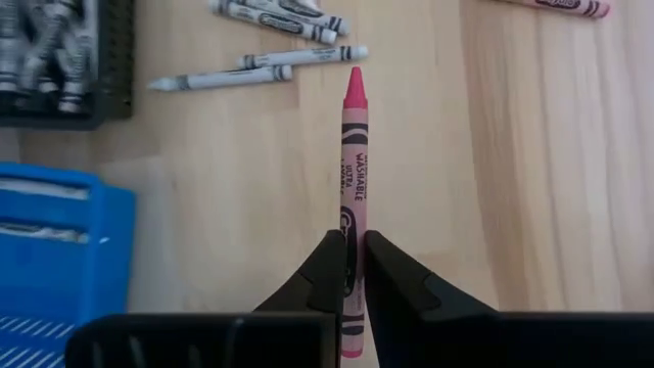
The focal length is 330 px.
To line up with the grey crayon near <252, 15>, the gripper must shift left.
Viewed through the wrist-mounted camera, the pink-red crayon near <355, 102> is displaced vertically from the gripper's boresight by 44 millimetres up.
Counting only the direction the gripper points, the grey crayon near <252, 15> is ahead of the jaw tips by 132 millimetres.
